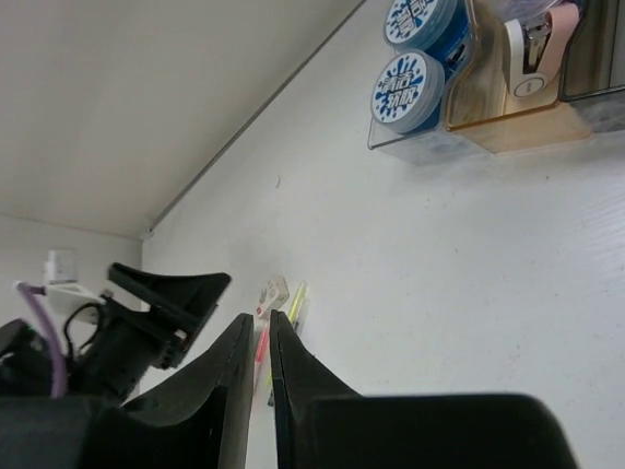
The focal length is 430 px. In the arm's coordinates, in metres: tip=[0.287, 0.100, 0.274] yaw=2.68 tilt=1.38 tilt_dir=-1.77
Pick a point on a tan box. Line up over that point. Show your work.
Tan box: pixel (521, 122)
Going straight down, the gripper lands at: (570, 374)
Error right in the picture ≈ 0.031 m, ignoring height (the point only appears left of the landing spot because of the viewpoint)
Error up in the picture ≈ 0.160 m
Picture right, in the arm's axes = (cos(yaw), sin(yaw)) = (cos(2.68), sin(2.68)) = (-0.895, 0.445)
Picture up, in the arm's axes = (-sin(yaw), cos(yaw)) = (-0.445, -0.895)
Move = error right × picture right + error up × picture up = 0.031 × (-0.895, 0.445) + 0.160 × (-0.445, -0.895) = (-0.099, -0.129) m
Target = tip + move = (0.287, 0.100) + (-0.099, -0.129) = (0.188, -0.029) m
Distance to move = √((-0.099)² + (-0.129)²) = 0.163 m
Lined up before moving (within 0.02 m)? 0.163 ≥ 0.02, so no
